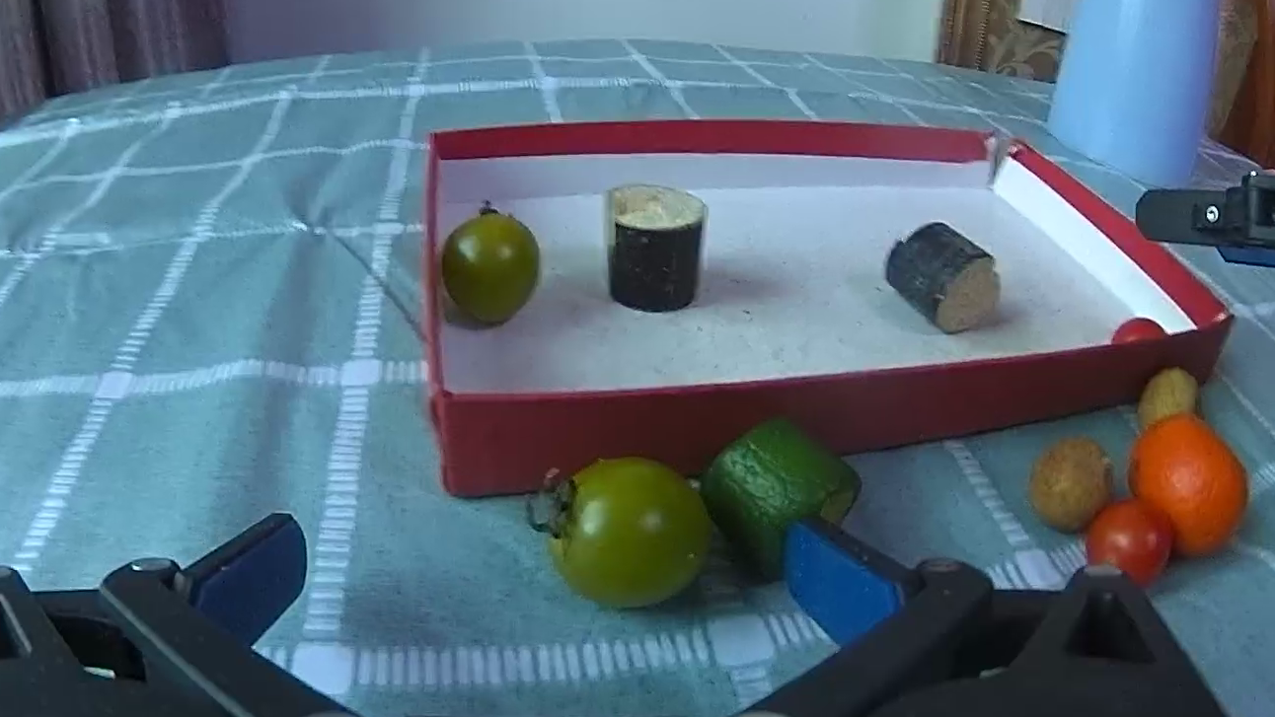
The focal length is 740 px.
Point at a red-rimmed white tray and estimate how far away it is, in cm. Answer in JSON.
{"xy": [800, 329], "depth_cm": 24.8}
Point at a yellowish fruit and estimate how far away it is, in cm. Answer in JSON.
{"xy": [1069, 485], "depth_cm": 16.2}
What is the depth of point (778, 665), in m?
0.144
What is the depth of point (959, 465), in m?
0.193
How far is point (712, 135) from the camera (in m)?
0.336
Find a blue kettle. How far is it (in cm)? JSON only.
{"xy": [1129, 103], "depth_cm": 43.0}
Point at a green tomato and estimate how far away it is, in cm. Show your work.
Pixel: (493, 253)
Edges: (451, 298), (532, 234)
Span in the image = sqrt((532 - 451)**2 + (298 - 234)**2) = 103 px
Real span ~ 3.4 cm
Distance = focal length * real span / span in the image = 740 * 3.4 / 103 = 24.4 cm
